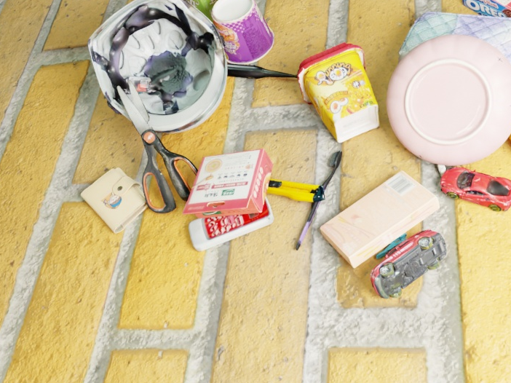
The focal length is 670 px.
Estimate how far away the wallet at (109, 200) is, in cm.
114.5
